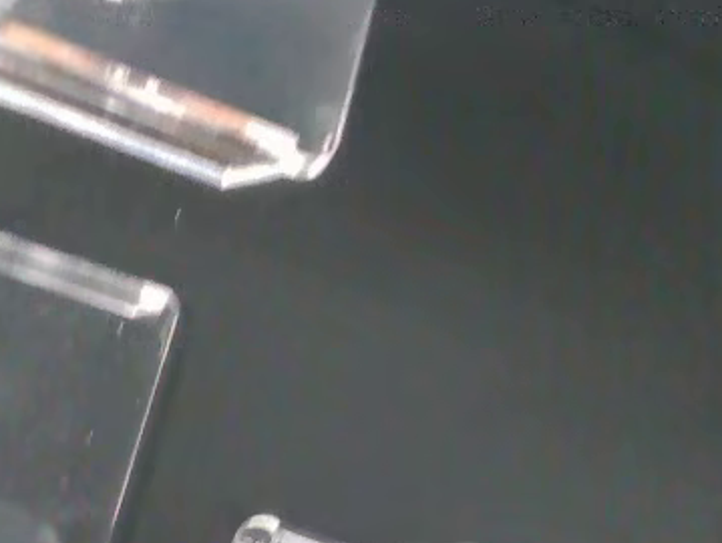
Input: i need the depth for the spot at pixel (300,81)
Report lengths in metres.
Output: 0.167 metres
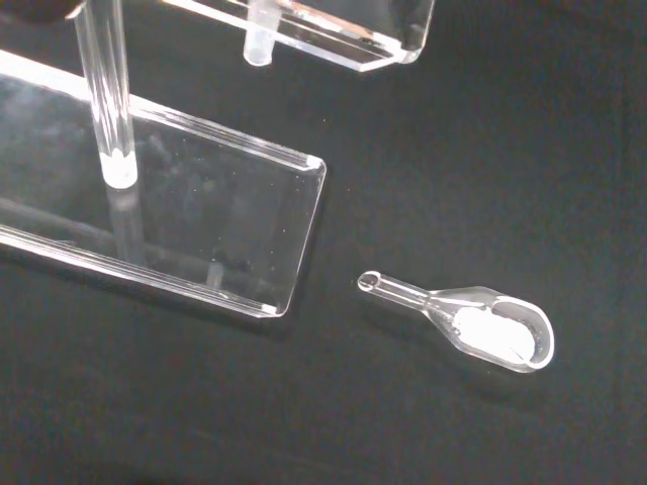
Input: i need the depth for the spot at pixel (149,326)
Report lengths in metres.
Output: 0.290 metres
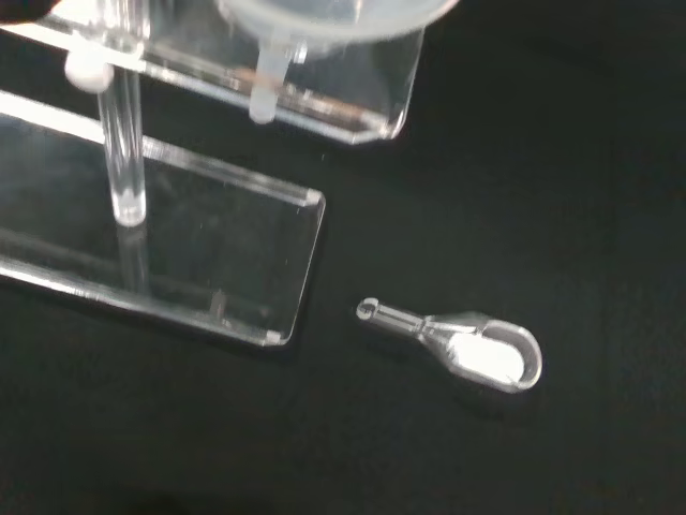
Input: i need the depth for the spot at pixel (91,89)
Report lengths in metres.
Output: 0.221 metres
